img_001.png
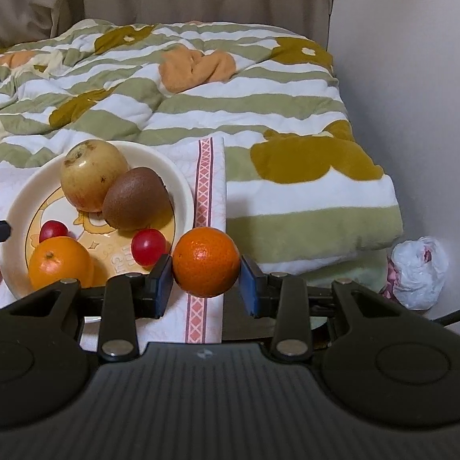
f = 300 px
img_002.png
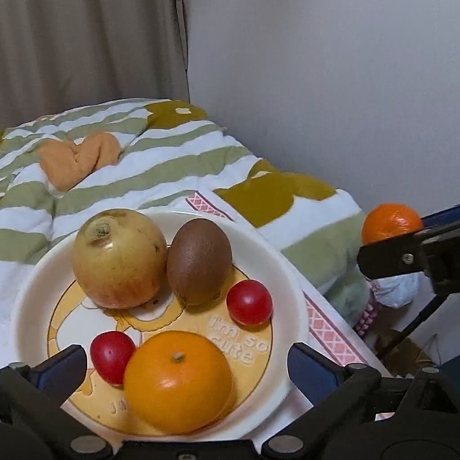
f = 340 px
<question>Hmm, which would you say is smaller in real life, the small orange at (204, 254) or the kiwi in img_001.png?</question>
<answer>small orange</answer>
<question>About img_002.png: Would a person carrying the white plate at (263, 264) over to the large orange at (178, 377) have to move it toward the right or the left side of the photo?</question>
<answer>left</answer>
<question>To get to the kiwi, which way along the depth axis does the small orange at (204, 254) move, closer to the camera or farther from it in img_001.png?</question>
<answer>farther</answer>
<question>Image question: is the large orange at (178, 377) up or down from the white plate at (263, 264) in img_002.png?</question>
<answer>down</answer>
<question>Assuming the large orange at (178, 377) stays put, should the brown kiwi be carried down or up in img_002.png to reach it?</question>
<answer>down</answer>
